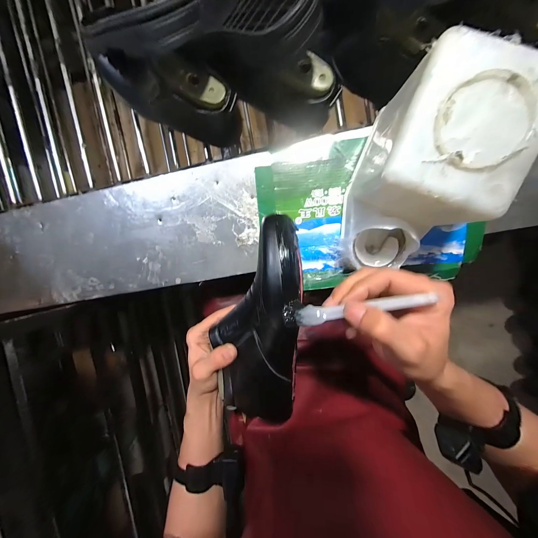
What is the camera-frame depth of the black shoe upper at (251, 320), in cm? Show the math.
Opposite edges: (267, 216), (249, 417)
Physical size across the line of sight: about 26.7 cm
Apparent size = sqrt((267 - 249)^2 + (417 - 216)^2) = 202 px
Focal length: about 230 px
Distance = focal length * physical size / apparent size = 230 * 26.7 / 202 = 30.4 cm
